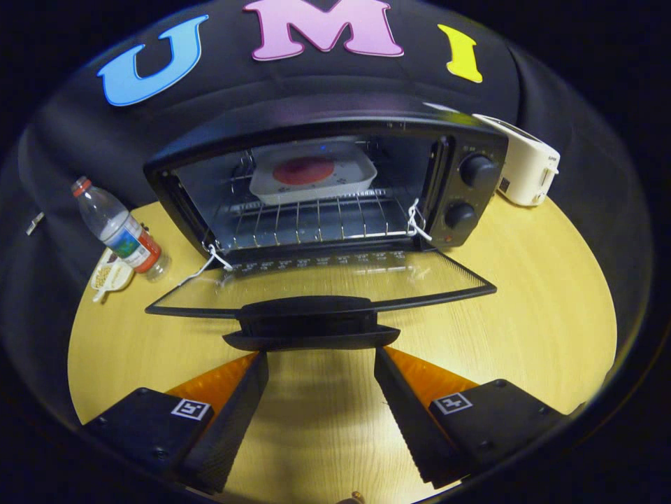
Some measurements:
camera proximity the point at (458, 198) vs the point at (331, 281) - The point at (458, 198)
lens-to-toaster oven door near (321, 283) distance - 25 centimetres
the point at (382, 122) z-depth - 13 centimetres
